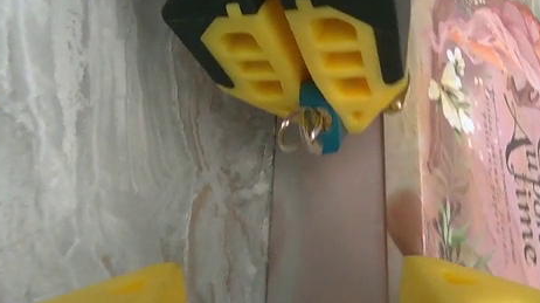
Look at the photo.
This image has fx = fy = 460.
Operator: Does the pink box at (497, 61) lie to the right of the gripper in the frame?
Robot: yes
Operator: Measured from the camera's view, what's the offset of the pink box at (497, 61) from the padlock at (317, 108) in left/right, up/down and forward/back? I need it in centimeters.
Robot: 8.6 right; 2.1 up; 6.8 forward
